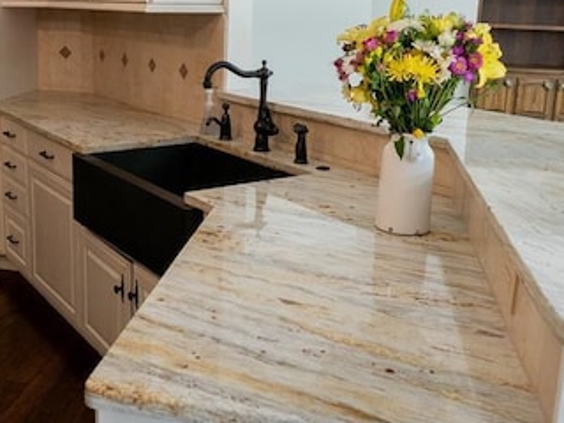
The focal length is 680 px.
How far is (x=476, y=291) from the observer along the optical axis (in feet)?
4.75

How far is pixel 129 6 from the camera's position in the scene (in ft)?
8.96

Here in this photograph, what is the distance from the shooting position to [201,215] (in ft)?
6.34

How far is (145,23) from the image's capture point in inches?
132

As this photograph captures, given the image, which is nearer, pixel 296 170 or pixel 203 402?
pixel 203 402

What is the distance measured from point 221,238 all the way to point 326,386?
616 millimetres

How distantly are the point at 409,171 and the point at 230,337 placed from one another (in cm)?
69

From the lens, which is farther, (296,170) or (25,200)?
(25,200)

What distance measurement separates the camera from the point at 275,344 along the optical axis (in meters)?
1.17

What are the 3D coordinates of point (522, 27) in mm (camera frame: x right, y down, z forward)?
(2090, -1629, 6227)

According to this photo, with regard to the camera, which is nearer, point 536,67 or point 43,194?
point 43,194

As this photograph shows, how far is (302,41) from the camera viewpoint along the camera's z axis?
5.51 m

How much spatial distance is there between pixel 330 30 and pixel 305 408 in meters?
4.99

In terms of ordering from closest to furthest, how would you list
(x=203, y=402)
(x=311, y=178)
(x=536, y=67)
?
(x=203, y=402), (x=311, y=178), (x=536, y=67)

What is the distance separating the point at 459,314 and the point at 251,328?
397 mm

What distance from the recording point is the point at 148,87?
11.2 feet

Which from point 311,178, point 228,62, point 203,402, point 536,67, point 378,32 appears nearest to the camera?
point 203,402

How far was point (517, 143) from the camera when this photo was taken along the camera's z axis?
1.92m

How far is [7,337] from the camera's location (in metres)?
2.90

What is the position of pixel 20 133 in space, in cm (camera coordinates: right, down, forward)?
(-128, -38, 320)

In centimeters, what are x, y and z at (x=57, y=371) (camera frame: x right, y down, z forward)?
(-89, 63, 266)

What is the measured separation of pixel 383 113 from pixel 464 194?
376 millimetres

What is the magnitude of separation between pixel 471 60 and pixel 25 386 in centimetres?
197
